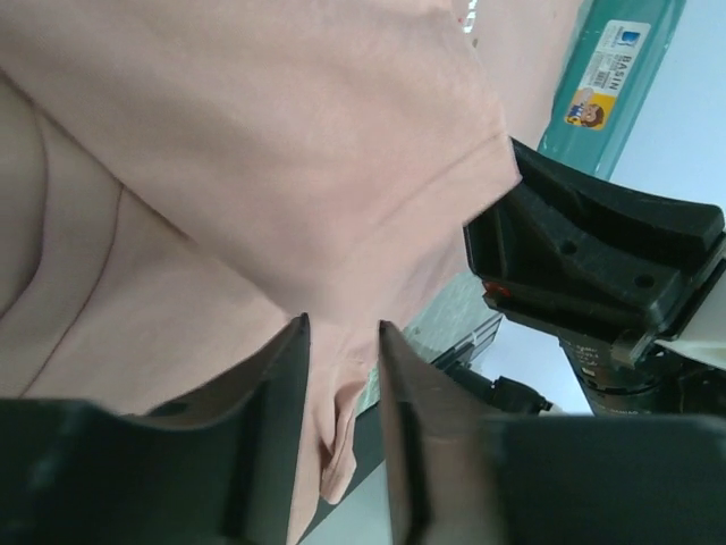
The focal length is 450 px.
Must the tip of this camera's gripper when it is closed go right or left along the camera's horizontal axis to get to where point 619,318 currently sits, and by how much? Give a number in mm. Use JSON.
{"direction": "right", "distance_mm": 115}

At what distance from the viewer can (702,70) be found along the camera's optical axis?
0.674 m

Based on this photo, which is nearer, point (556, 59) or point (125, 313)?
point (125, 313)

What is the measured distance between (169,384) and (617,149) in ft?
2.546

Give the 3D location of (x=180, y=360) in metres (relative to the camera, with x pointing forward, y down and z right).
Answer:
(0.203, 0.039, -0.083)

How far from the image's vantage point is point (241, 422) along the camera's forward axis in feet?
0.218

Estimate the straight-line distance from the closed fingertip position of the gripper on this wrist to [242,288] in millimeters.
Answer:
87

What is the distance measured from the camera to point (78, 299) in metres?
0.151

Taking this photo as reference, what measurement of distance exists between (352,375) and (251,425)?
0.302 metres

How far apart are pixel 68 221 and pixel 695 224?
24.1 centimetres

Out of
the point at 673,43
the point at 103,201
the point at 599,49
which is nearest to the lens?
the point at 103,201

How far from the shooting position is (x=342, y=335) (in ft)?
1.077

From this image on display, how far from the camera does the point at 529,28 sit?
392 millimetres

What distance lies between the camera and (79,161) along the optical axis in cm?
13.4

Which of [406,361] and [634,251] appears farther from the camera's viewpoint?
[634,251]

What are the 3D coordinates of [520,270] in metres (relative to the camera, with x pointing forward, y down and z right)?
(0.229, -0.002, 0.082)

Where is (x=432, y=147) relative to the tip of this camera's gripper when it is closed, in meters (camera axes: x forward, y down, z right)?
(0.032, -0.070, 0.035)

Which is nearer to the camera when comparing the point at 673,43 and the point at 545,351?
the point at 673,43

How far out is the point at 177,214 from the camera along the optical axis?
16.0cm

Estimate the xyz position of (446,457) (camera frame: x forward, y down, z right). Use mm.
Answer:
(44, 18, 9)

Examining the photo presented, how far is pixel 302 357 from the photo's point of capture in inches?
4.96

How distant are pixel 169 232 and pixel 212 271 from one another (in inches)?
1.27

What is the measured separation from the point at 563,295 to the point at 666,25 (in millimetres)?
659

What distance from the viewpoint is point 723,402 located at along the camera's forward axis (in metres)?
0.212

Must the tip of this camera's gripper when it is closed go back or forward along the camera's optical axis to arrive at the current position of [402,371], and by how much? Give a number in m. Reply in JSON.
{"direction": "back", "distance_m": 0.053}

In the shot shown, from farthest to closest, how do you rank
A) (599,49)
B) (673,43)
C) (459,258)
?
(673,43) → (599,49) → (459,258)
